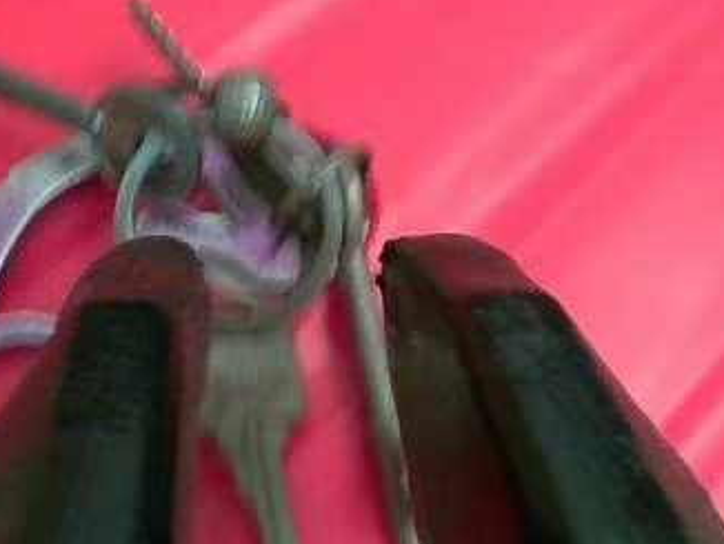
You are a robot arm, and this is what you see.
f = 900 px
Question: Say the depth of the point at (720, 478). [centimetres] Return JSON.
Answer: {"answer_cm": 13.8}

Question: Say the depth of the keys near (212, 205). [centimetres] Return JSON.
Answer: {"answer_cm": 14.5}

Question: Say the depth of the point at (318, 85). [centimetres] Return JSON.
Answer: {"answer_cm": 15.6}

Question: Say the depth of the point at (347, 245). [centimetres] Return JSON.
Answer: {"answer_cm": 13.8}

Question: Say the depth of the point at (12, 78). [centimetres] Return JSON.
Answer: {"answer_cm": 14.4}

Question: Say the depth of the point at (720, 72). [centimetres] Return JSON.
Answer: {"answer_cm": 16.8}

